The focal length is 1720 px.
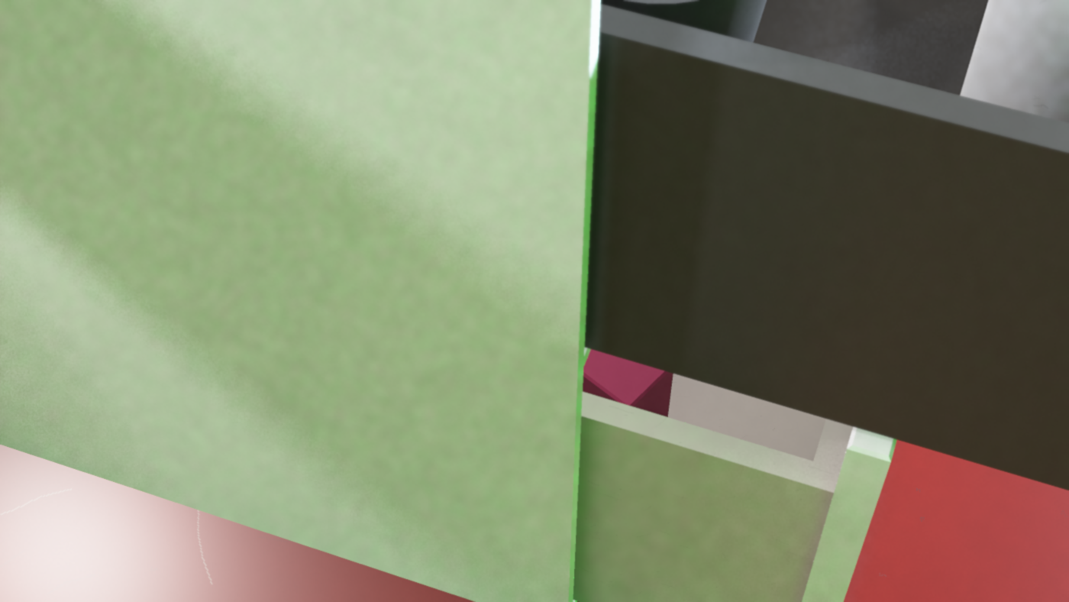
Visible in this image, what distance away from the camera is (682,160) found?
393mm

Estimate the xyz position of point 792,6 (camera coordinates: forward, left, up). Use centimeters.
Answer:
(54.0, -8.1, 9.3)

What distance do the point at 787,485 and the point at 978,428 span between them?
7.0 centimetres

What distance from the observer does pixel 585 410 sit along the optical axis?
1.637 ft

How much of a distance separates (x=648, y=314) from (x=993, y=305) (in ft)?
0.299

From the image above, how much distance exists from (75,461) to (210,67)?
26.1 cm

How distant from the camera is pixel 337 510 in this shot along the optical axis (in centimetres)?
58.3

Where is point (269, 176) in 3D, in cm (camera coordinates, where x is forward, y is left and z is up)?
(43.8, 6.8, 3.2)

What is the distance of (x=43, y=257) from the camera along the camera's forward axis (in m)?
0.514

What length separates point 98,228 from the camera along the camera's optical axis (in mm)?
489

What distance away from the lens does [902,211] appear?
15.01 inches

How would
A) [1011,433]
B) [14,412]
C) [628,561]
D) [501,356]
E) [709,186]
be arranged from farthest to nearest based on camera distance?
[14,412] > [628,561] > [501,356] > [1011,433] > [709,186]

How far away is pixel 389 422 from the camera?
0.520 meters

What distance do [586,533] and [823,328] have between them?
6.18 inches

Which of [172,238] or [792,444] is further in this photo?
[792,444]

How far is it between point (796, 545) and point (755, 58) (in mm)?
197

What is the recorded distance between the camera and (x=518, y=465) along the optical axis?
1.685 feet

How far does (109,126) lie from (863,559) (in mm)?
314

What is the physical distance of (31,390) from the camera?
0.591 m

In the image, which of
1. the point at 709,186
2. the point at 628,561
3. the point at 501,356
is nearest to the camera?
the point at 709,186

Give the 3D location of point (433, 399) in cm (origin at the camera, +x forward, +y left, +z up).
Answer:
(50.0, 2.9, -2.9)

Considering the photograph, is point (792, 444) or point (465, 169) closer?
point (465, 169)
